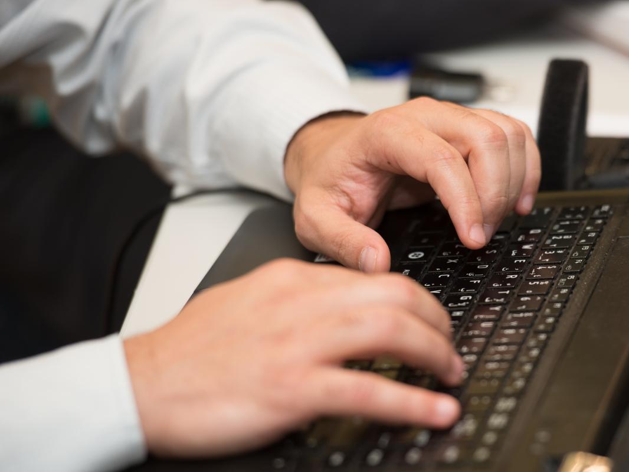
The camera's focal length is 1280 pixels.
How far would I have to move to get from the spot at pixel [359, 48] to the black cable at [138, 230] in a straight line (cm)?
~22.9 cm
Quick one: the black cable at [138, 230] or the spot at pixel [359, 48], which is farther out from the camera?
That would be the spot at pixel [359, 48].
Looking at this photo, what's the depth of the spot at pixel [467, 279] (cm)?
Estimated at 46.2 cm.
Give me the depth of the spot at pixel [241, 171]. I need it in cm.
The camera is 57.9 cm from the spot at pixel [241, 171].
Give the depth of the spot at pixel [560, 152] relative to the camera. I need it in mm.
Approximately 541 mm.
